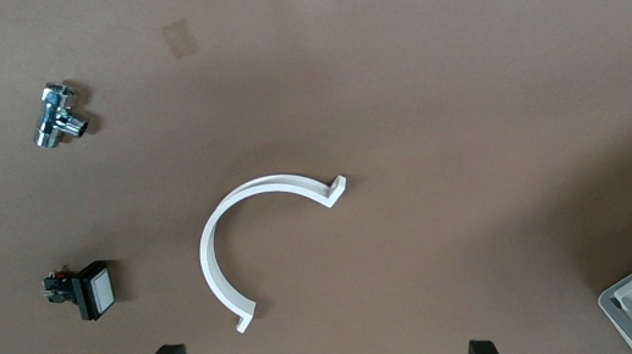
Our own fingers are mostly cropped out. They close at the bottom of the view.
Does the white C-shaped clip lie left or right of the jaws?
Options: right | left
left
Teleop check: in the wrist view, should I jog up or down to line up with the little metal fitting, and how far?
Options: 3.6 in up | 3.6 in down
3.6 in up
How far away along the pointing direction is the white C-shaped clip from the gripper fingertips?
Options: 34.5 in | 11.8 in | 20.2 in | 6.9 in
11.8 in
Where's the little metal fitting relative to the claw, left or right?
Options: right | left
left
